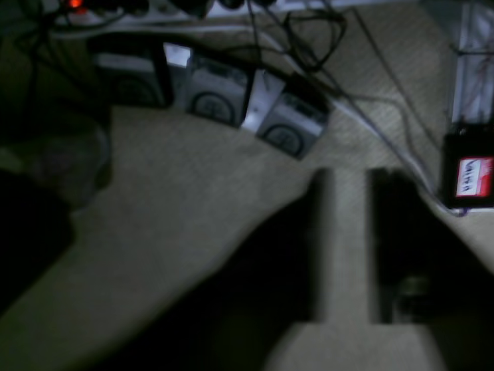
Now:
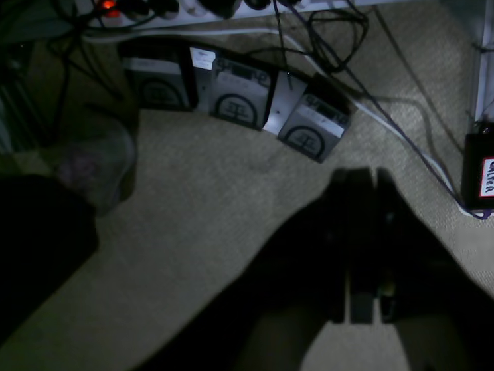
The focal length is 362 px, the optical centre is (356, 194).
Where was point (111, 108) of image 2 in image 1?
[84, 104]
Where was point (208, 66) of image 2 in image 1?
[183, 63]
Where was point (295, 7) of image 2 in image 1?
[269, 8]
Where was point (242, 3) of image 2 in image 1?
[215, 3]
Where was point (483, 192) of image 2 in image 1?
[460, 191]
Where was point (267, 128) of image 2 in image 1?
[245, 126]
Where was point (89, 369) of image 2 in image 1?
[72, 359]
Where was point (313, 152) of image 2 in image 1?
[292, 150]
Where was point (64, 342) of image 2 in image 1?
[45, 334]
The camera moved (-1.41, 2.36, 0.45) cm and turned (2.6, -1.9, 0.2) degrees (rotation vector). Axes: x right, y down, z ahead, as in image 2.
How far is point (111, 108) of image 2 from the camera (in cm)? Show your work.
In image 1: (84, 104)
Lens distortion: small
With the camera's turn undone = (84, 104) rotated by (-2.6, 1.9, -0.2) degrees = (105, 124)
Parallax in y = 124 - 108 = 16 px
Pixels from centre = 124 - 194 = -70 px
Depth = (focal length * move down - pixels from centre * move ahead) / parallax = (362 * 2.36 - (-70) * 0.45) / 16 = (854.32 - (-31.5)) / 16 = 885.82 / 16 = 55.4 cm
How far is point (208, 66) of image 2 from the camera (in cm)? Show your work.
In image 1: (183, 63)
Lens distortion: small
With the camera's turn undone = (183, 63) rotated by (-2.6, 1.9, -0.2) degrees = (200, 84)
Parallax in y = 84 - 66 = 18 px
Pixels from centre = 84 - 194 = -110 px
Depth = (focal length * move down - pixels from centre * move ahead) / parallax = (362 * 2.36 - (-110) * 0.45) / 18 = (854.32 - (-49.5)) / 18 = 903.82 / 18 = 50.2 cm
